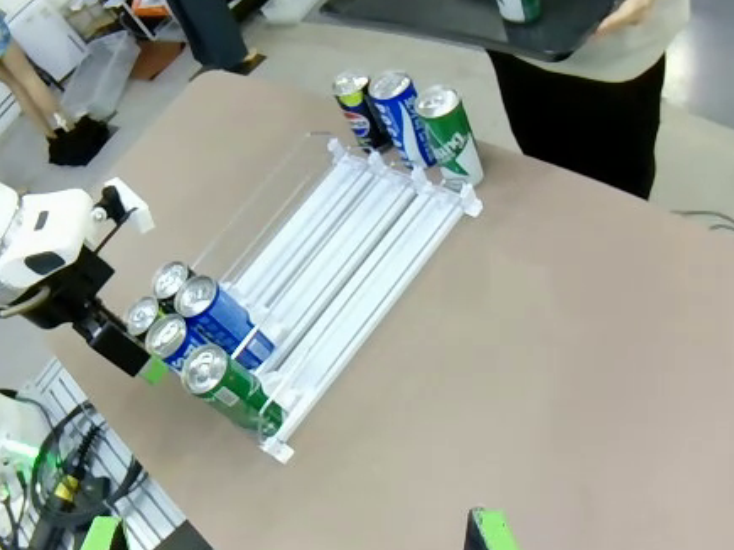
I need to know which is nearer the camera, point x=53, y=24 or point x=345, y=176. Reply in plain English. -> For point x=53, y=24 versus point x=345, y=176, closer to the camera is point x=345, y=176.
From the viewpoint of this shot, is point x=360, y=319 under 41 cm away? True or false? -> false
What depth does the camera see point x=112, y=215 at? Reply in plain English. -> From where the picture was taken, point x=112, y=215 is about 50.5 cm away.
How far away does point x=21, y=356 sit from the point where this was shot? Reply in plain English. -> The estimated depth of point x=21, y=356 from the camera is 234.9 cm.
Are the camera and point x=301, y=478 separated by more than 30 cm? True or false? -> true
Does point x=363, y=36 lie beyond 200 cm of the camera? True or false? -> true
